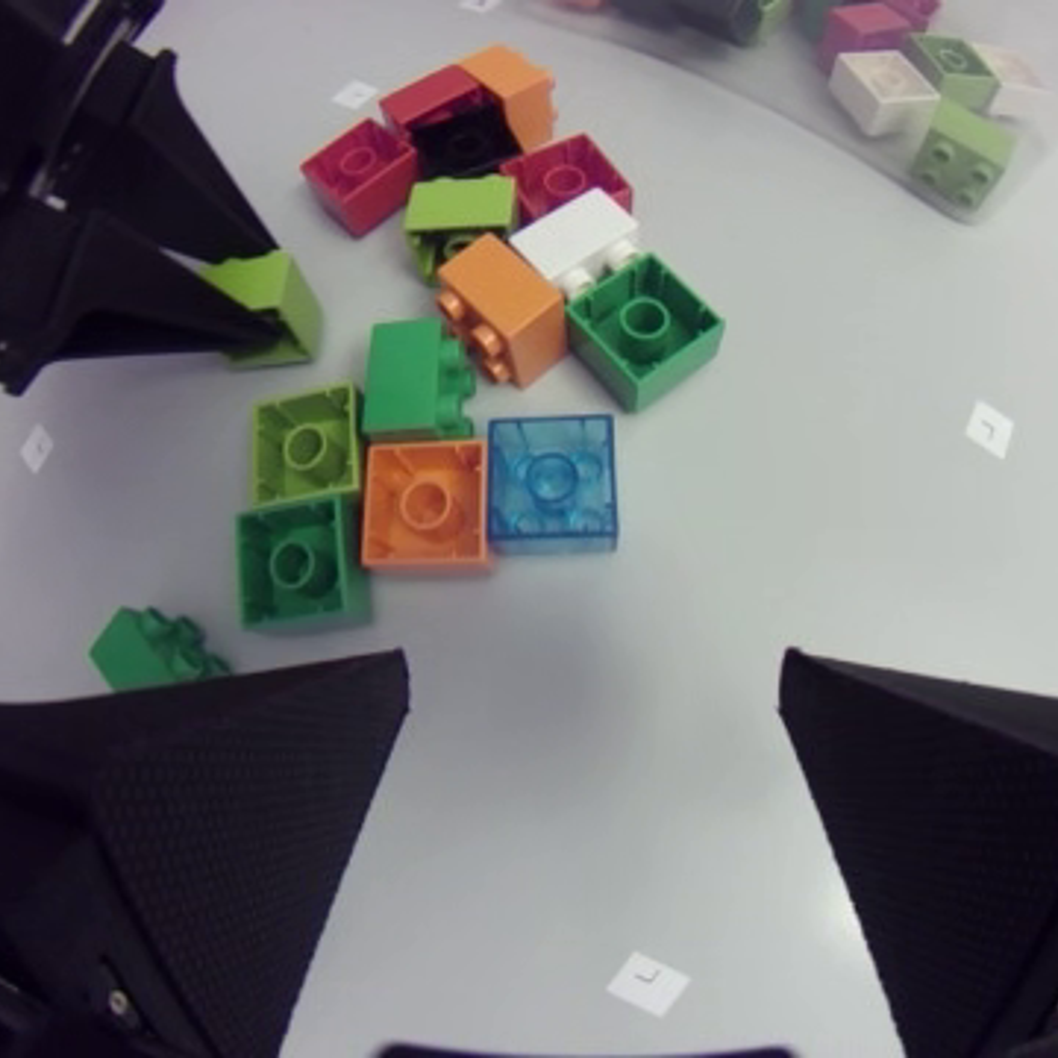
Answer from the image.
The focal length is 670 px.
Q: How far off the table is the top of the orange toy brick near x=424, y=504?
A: Its top is 2.3 centimeters up.
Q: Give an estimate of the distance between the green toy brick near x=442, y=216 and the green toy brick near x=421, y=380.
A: It comes to 5.4 centimeters.
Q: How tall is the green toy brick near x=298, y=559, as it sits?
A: Its top is 2.4 centimeters up.
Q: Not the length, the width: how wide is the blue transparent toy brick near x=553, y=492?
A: 3.0 centimeters
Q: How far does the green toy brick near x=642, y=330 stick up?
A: It stands 2.3 centimeters high.
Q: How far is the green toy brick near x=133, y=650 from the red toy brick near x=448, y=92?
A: Close to 19.9 centimeters.
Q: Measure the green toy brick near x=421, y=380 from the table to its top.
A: Its top is 3.1 centimeters up.
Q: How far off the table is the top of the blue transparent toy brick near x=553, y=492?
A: It reaches 2.3 centimeters.
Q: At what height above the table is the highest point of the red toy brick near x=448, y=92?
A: It reaches 3.2 centimeters.
